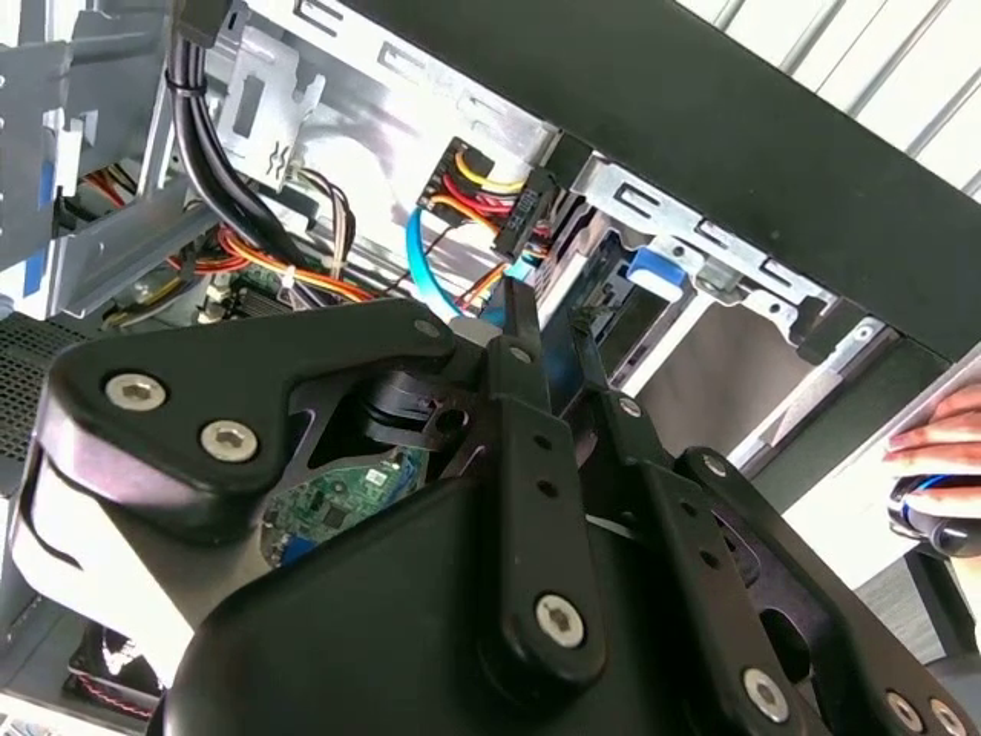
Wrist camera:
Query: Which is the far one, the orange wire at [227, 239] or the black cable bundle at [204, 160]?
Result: the orange wire
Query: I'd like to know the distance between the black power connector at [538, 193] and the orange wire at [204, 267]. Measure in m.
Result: roughly 0.229 m
